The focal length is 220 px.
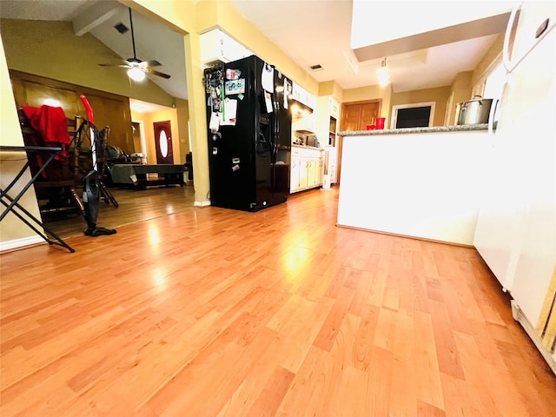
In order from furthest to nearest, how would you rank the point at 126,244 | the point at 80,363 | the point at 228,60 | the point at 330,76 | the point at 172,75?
the point at 172,75
the point at 330,76
the point at 228,60
the point at 126,244
the point at 80,363

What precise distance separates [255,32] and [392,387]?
407 centimetres

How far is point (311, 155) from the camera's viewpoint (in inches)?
181

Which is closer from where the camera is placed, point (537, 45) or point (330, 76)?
point (537, 45)

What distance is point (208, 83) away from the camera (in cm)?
281

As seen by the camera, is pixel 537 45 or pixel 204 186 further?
pixel 204 186

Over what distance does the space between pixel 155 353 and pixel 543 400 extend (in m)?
1.20

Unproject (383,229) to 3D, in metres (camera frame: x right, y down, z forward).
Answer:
(1.00, 0.20, 2.06)

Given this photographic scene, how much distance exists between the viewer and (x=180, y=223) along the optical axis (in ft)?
7.57

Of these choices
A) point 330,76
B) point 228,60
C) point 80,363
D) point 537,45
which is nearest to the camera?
point 80,363

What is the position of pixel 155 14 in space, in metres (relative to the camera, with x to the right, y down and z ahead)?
(-1.30, -2.07, 2.32)

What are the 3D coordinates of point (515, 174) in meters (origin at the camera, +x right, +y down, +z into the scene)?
(1.16, -0.17, 1.07)

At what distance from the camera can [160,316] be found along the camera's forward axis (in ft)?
3.10

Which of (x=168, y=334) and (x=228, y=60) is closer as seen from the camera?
(x=168, y=334)

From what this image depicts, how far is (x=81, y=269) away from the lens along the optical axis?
133 centimetres

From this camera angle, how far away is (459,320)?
947 mm

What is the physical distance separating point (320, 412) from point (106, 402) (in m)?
0.59

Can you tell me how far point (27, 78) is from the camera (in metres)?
4.27

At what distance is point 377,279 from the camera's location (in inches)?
49.9

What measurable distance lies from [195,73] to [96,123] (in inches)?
171

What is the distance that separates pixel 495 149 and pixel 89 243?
302 cm

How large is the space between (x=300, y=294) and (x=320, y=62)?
4.59 metres

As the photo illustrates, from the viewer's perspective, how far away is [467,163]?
5.49 ft
